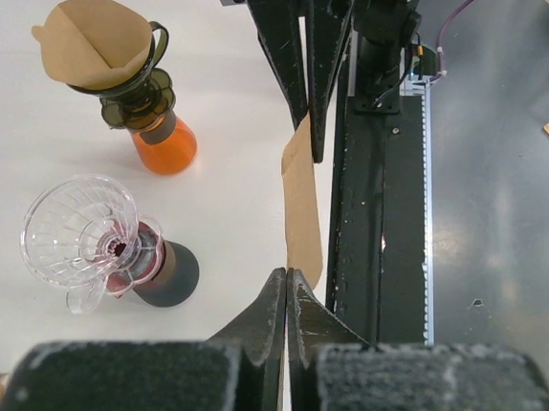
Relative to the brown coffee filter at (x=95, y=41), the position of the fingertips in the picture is lower.
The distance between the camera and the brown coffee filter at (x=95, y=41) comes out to 41 cm.
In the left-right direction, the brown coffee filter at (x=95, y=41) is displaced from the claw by 21 cm left.
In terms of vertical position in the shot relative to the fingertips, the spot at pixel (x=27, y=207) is further up.
